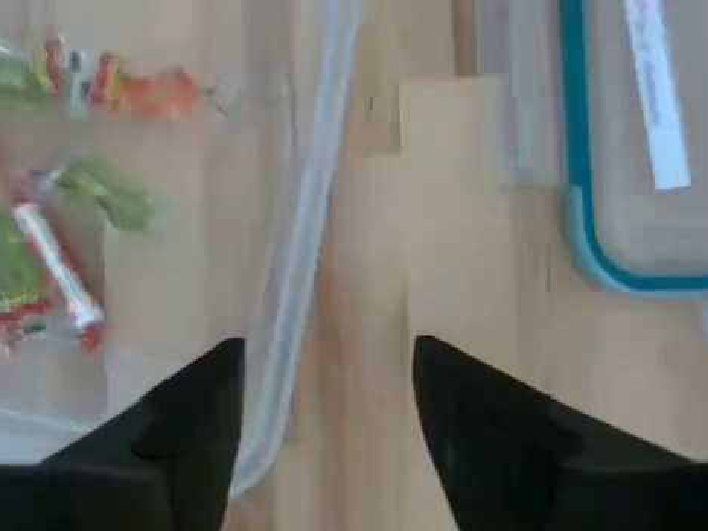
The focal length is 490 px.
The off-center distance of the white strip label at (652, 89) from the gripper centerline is 137mm right.
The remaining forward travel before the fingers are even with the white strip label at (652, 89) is 114mm.
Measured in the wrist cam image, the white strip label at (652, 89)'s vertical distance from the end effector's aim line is 57mm up.
